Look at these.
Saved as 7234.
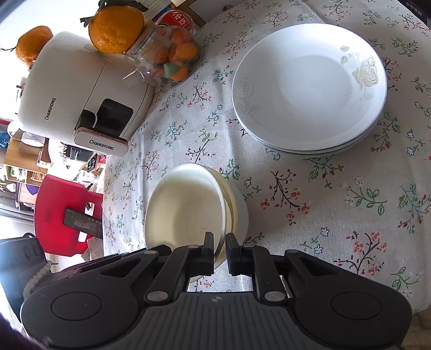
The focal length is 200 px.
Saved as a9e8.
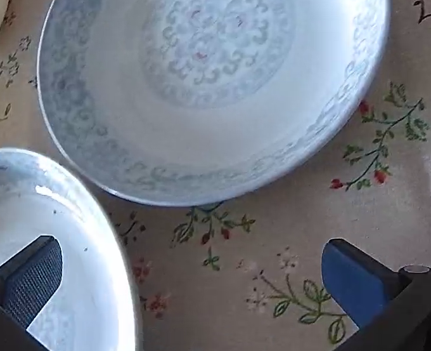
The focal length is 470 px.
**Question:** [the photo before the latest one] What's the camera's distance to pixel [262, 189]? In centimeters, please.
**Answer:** 22.4 centimeters.

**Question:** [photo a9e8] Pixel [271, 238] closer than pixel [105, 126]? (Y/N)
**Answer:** Y.

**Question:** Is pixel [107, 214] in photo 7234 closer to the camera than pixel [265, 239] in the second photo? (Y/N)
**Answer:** N.

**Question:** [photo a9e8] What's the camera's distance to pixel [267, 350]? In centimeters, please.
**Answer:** 19.0 centimeters.

